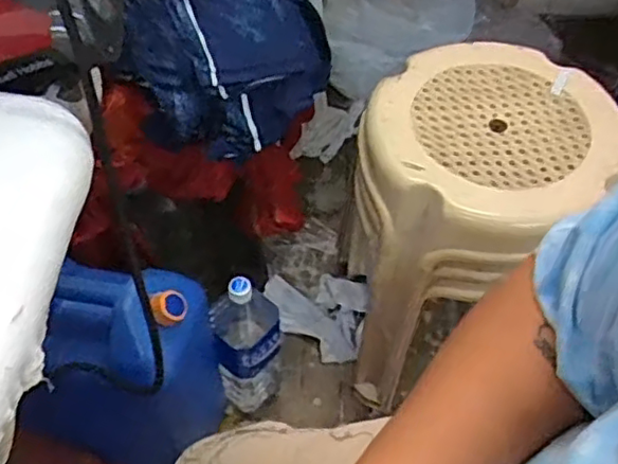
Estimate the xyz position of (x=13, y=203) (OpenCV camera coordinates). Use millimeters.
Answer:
(-194, -18, 432)

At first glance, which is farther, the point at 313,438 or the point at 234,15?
the point at 234,15

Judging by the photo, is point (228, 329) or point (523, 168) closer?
point (523, 168)

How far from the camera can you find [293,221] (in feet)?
3.427

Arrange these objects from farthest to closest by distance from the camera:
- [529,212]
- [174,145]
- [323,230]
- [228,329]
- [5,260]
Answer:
[323,230] → [228,329] → [174,145] → [529,212] → [5,260]

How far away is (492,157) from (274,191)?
0.342 metres

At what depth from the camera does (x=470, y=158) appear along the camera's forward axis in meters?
0.772

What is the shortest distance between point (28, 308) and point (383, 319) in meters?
0.547

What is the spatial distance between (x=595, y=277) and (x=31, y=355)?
0.323 m

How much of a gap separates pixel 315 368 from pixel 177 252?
12.74 inches

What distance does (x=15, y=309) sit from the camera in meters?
0.396

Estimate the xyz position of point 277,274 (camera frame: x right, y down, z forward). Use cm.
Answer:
(-6.1, 8.3, 127.9)

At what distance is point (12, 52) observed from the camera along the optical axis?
1.665 ft

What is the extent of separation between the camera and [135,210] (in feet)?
3.437

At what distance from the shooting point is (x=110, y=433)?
0.915 metres

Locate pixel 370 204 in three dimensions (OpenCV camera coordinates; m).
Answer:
(0.076, -0.033, 0.812)

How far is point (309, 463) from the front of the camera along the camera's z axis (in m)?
0.563

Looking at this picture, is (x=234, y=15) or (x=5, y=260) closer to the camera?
(x=5, y=260)

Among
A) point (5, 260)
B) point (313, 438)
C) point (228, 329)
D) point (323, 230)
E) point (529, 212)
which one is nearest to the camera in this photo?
point (5, 260)

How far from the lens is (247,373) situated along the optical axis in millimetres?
995

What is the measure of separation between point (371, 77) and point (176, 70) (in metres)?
0.831

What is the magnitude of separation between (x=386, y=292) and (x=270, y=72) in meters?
0.313

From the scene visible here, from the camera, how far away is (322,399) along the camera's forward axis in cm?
114.1
